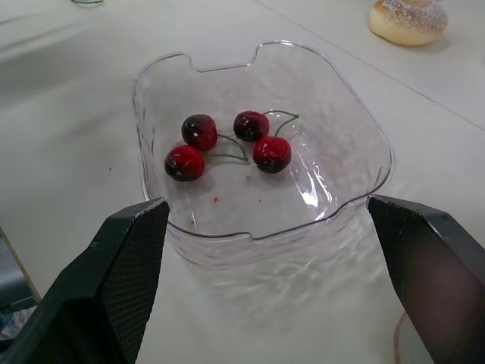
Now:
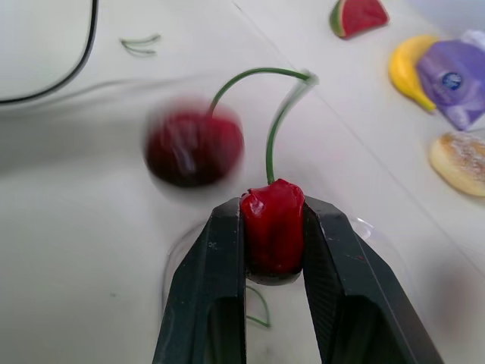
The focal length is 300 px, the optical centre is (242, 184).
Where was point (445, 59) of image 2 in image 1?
out of view
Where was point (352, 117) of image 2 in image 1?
[291, 11]
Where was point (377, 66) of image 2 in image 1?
out of view
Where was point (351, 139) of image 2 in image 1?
[293, 27]
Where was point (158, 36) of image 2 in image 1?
out of view
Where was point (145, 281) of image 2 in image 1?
[133, 156]
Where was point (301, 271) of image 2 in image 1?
on the gripper
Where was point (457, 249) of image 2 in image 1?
[404, 85]
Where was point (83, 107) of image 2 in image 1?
[48, 53]
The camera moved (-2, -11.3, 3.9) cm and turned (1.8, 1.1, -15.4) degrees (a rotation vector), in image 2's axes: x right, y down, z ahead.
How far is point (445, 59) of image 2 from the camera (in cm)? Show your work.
In image 1: out of view, so can't triangulate
Estimated depth ≈ 40.0 cm
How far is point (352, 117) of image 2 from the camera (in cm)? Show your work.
In image 1: (291, 11)
Lens distortion: small
Without the rotation = (291, 11) rotated by (-1.8, -1.1, 15.4) degrees = (326, 42)
Disparity in y = 42 − 117 = -75 px
Pixels from centre = 42 − 184 = -142 px
Depth = (focal length × move down − pixels from centre × move ahead) / disparity = (300 × (-11.3) − (-142) × 3.9) / (-75) = (-3390 − (-553.8)) / (-75) = -2836.2 / (-75) = 37.8 cm
